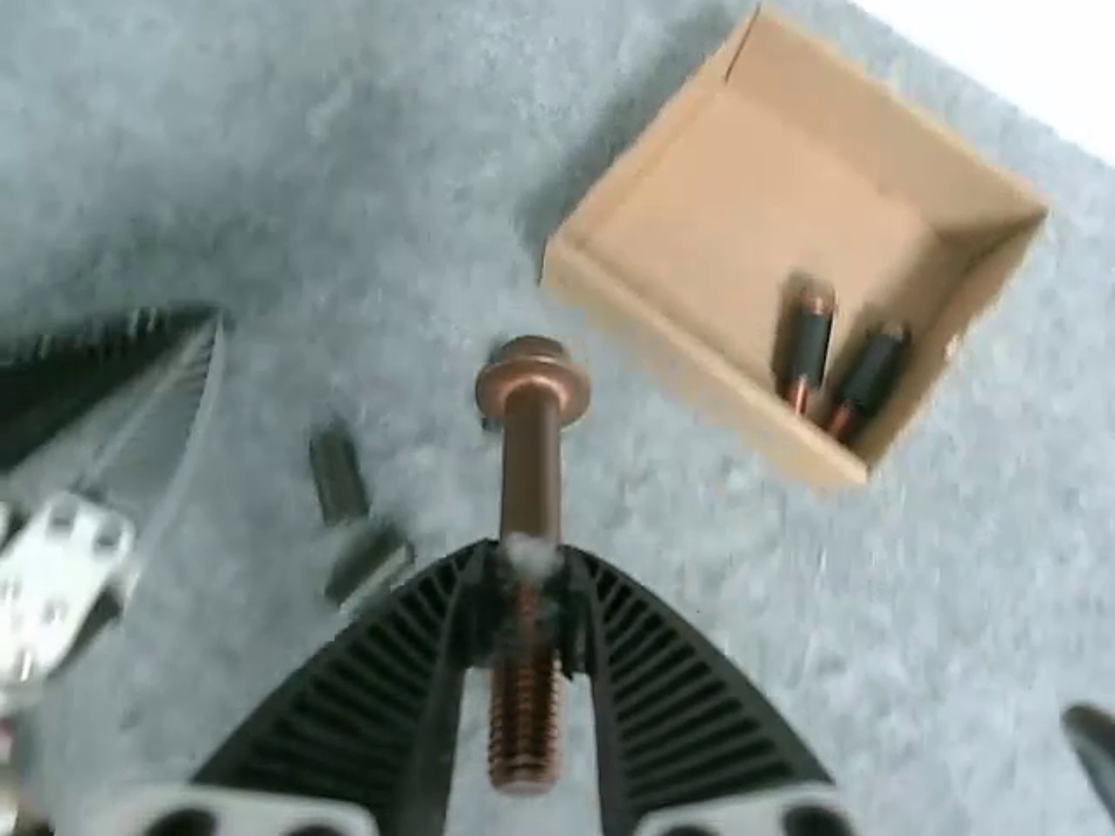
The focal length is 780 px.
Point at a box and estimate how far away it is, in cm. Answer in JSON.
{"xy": [784, 166], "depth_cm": 36.8}
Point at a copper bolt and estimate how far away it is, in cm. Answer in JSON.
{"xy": [532, 387], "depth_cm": 15.8}
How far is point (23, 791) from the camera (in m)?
0.286
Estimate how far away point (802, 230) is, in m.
0.362
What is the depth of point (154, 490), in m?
0.189
